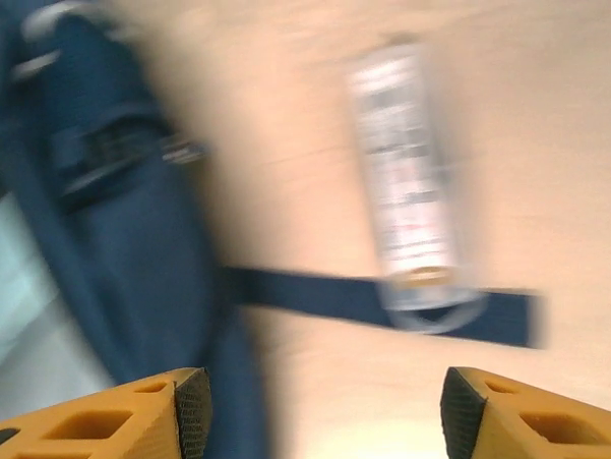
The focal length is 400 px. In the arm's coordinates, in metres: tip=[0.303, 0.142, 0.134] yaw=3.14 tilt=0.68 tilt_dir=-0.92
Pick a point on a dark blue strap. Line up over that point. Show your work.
Dark blue strap: pixel (306, 290)
Spot straight below the gripper: (431, 322)
Offset right in the picture ≈ -0.072 m
Offset up in the picture ≈ 0.014 m
Picture right, in the arm's axes = (cos(yaw), sin(yaw)) = (cos(3.14), sin(3.14)) = (-1.000, 0.002)
Picture up, in the arm's axes = (-sin(yaw), cos(yaw)) = (-0.002, -1.000)
Move = offset right × picture right + offset up × picture up = -0.072 × (-1.000, 0.002) + 0.014 × (-0.002, -1.000) = (0.072, -0.014) m
Goal = tip + move = (0.303, 0.142) + (0.072, -0.014) = (0.375, 0.128) m
Length of the move = √(0.072² + (-0.014)²) = 0.073 m
Lined up to begin with (within 0.02 m)? 0.073 ≥ 0.02, so no
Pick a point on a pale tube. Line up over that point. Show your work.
Pale tube: pixel (402, 173)
Spot straight below the gripper: (431, 322)
Offset right in the picture ≈ -0.010 m
Offset up in the picture ≈ 0.072 m
Picture right, in the arm's axes = (cos(yaw), sin(yaw)) = (cos(3.14), sin(3.14)) = (-1.000, 0.002)
Picture up, in the arm's axes = (-sin(yaw), cos(yaw)) = (-0.002, -1.000)
Move = offset right × picture right + offset up × picture up = -0.010 × (-1.000, 0.002) + 0.072 × (-0.002, -1.000) = (0.010, -0.072) m
Goal = tip + move = (0.303, 0.142) + (0.010, -0.072) = (0.313, 0.070) m
Length of the move = √(0.010² + (-0.072)²) = 0.073 m
Lined up to begin with (within 0.02 m)? 0.073 ≥ 0.02, so no
